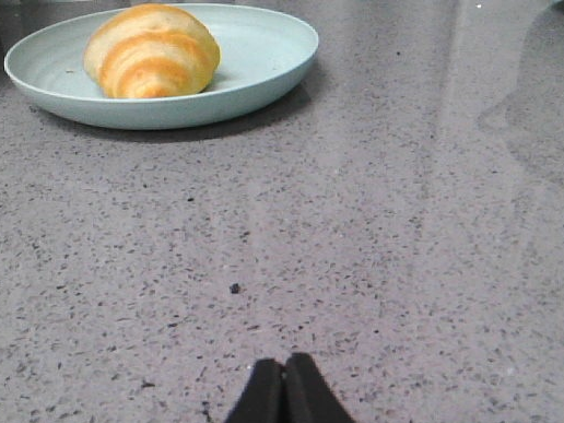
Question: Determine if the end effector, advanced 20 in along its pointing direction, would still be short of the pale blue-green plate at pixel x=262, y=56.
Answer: No.

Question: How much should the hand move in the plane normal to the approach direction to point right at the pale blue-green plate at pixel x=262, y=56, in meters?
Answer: Left: 0.014 m, then up: 0.066 m.

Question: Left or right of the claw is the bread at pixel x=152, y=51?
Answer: Left.

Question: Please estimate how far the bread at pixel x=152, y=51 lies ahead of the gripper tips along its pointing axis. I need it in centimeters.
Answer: 23.8 cm.

